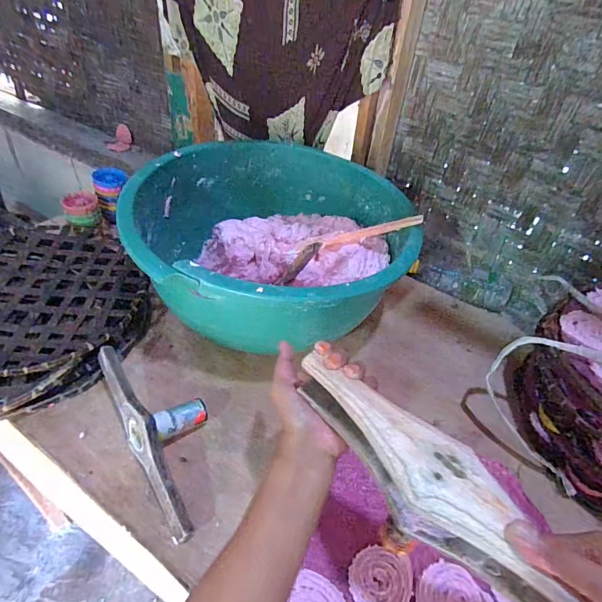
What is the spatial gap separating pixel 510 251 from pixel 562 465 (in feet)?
1.562

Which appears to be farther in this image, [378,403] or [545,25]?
[545,25]

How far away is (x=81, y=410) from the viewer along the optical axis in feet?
1.780

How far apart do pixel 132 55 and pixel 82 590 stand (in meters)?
1.554

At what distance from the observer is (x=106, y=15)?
46.09 inches

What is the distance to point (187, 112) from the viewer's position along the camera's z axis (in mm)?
1077

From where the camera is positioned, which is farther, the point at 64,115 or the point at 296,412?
the point at 64,115

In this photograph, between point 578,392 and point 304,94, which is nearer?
point 578,392

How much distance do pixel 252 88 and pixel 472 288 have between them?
2.115ft

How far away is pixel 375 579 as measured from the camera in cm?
42.9

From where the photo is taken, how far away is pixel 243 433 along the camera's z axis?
55.5 centimetres

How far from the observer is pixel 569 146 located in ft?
2.347

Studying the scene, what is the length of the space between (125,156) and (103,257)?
794mm

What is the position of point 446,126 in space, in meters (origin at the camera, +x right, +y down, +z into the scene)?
(0.293, -0.352, 0.819)

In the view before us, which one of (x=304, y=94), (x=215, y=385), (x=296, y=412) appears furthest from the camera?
(x=304, y=94)

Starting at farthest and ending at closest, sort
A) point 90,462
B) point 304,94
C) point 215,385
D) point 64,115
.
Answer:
point 64,115 → point 304,94 → point 215,385 → point 90,462

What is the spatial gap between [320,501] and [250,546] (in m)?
0.070

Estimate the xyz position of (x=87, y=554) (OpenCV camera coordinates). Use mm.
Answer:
(-636, 753, 1209)

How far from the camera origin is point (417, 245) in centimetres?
59.7

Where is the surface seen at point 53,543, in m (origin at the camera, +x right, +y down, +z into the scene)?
(-0.747, 0.731, 1.225)

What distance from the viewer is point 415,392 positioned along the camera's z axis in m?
0.627

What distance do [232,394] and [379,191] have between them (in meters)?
0.432

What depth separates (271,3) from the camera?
0.741 m
